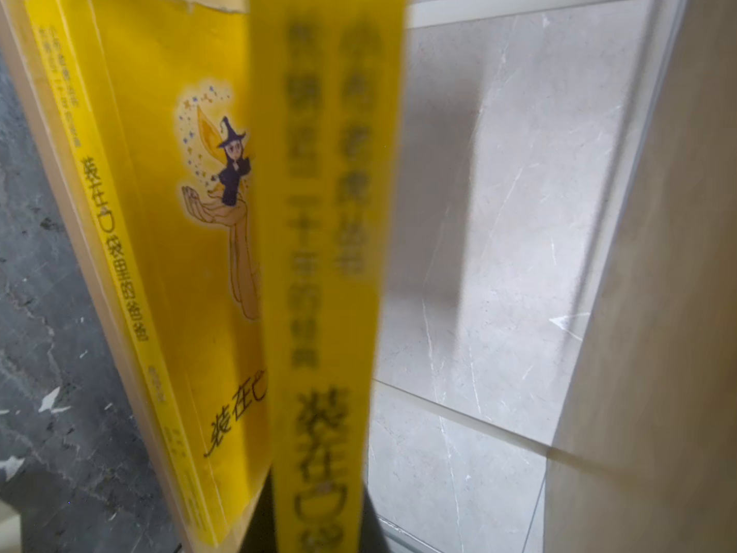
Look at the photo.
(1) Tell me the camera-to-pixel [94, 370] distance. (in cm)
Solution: 13.9
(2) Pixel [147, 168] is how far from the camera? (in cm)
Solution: 9.8
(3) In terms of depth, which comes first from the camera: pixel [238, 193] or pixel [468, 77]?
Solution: pixel [238, 193]
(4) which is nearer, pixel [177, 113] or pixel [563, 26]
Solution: pixel [177, 113]
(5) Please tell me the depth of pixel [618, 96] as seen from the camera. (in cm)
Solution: 31.4
